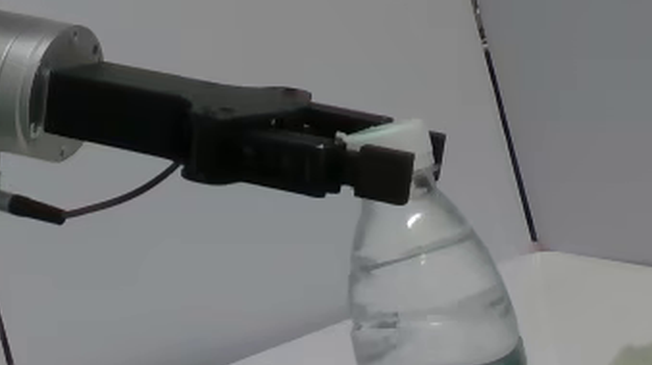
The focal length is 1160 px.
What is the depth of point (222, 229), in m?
0.862
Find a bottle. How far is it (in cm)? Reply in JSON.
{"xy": [433, 323], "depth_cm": 41.0}
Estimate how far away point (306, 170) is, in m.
0.418
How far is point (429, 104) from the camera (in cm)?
91.9
